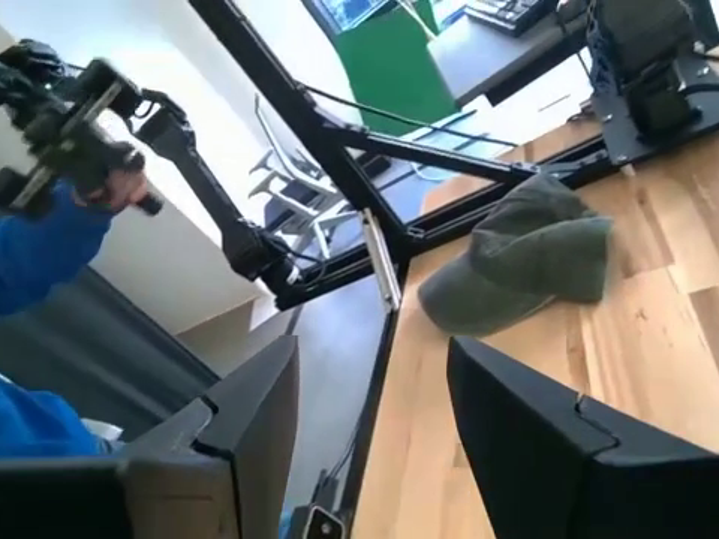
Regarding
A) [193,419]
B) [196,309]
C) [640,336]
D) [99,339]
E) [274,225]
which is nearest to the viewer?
[193,419]

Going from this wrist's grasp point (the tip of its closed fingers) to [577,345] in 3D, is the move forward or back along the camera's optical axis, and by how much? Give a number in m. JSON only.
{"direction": "forward", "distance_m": 0.352}

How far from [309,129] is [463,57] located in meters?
0.66

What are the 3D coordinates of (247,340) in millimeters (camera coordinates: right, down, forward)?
(-751, 478, 3221)

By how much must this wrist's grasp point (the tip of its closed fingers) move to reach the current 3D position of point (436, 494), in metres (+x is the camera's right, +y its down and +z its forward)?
(0.063, 0.182, 0.324)

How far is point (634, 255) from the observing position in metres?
0.50

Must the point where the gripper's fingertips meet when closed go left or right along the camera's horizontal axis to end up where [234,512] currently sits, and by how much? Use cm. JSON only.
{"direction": "left", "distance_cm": 2.0}

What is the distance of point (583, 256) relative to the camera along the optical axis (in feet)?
1.59

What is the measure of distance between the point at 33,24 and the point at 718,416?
10.874ft

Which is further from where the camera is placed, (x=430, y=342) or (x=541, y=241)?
(x=430, y=342)

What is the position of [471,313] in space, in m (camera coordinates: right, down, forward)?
(0.123, 0.049, 0.546)

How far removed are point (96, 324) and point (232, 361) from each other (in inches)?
45.88

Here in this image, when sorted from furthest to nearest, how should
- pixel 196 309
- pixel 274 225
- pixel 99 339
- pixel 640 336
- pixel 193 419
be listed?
pixel 196 309 → pixel 274 225 → pixel 99 339 → pixel 640 336 → pixel 193 419

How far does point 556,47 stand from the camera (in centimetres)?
91.3

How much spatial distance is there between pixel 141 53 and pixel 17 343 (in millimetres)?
1994

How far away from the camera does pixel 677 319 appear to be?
0.42m

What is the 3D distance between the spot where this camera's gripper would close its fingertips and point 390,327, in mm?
562

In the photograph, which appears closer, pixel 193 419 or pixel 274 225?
pixel 193 419

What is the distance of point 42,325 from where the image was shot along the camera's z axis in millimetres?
1893

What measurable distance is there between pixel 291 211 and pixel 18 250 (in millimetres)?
2750

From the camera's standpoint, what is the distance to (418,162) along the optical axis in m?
0.66

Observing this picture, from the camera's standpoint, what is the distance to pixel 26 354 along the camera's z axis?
6.048 feet

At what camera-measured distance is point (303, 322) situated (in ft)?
9.51

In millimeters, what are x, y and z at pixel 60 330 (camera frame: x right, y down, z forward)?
(-1237, 251, 1933)

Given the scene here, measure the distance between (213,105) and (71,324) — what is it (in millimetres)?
1877

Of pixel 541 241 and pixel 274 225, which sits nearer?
pixel 541 241

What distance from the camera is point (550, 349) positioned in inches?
18.68
